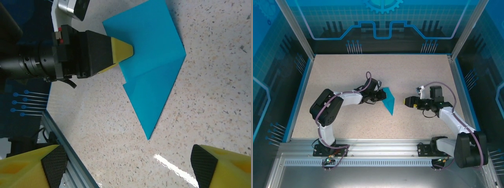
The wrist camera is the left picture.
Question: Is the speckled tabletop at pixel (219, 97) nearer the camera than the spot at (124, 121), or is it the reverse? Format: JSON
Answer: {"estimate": "speckled tabletop at pixel (219, 97)"}

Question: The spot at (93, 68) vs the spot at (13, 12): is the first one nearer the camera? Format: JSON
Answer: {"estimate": true}

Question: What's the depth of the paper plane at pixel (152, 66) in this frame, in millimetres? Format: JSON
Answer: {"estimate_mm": 228}

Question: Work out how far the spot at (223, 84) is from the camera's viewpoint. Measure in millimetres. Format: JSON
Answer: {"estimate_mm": 165}

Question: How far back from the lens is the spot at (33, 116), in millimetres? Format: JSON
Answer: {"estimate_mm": 752}

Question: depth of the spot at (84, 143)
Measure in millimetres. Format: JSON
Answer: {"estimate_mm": 391}

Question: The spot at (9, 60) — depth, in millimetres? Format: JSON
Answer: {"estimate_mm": 213}

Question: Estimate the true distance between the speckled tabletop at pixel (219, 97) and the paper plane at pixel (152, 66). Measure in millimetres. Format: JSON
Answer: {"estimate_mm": 99}

